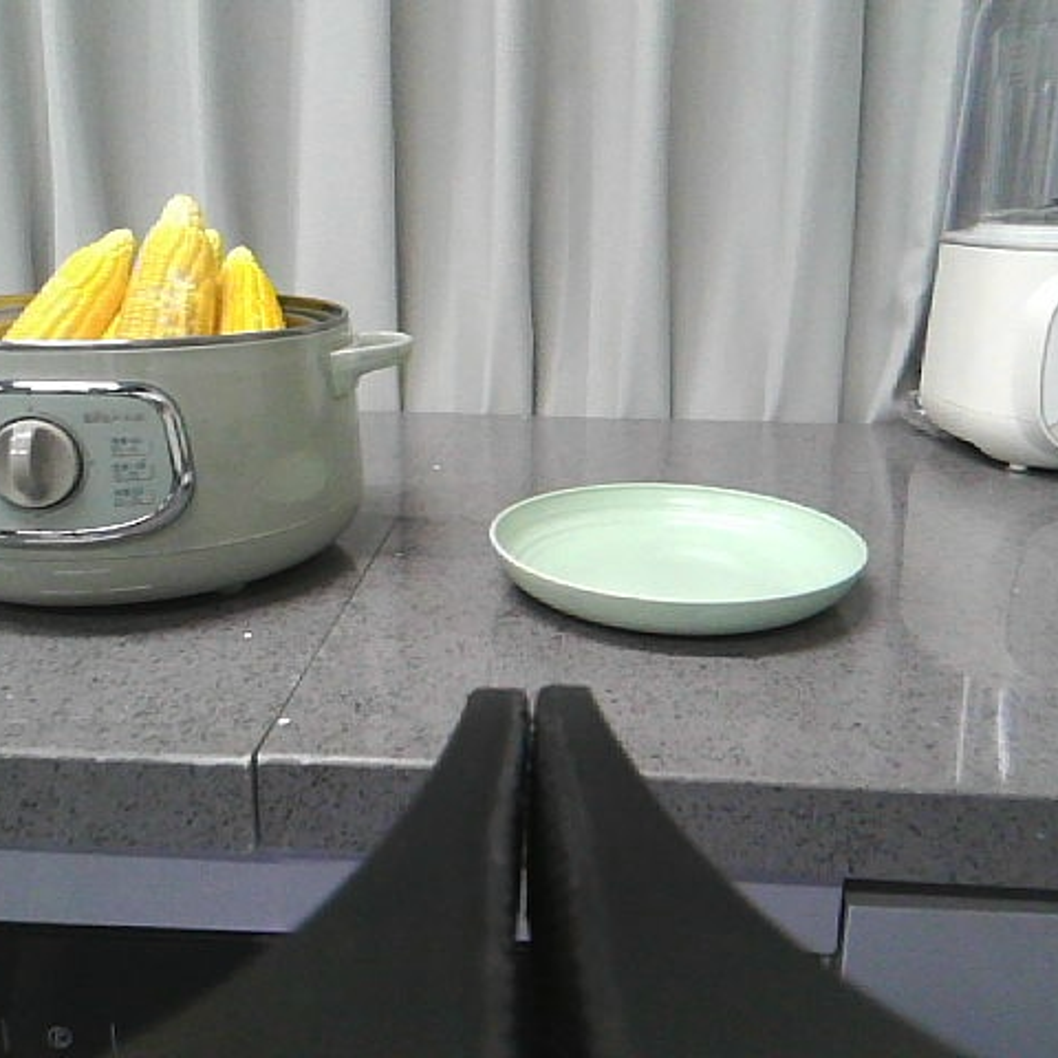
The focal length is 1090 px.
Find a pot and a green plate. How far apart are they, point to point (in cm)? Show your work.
Pot: at (56, 472), depth ≈ 48.1 cm
Green plate: at (682, 560), depth ≈ 60.8 cm
Gap across the image ≈ 29.4 cm
Depth gap = 60.8 − 48.1 = 12.7 cm
Distance = √(gap across the image² + depth gap²) = √(29.4² + 12.7²) = 32.0 cm
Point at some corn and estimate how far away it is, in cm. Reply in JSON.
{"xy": [76, 307], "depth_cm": 62.8}
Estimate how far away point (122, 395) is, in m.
0.486
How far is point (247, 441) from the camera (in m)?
0.523
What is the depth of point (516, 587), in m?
0.585
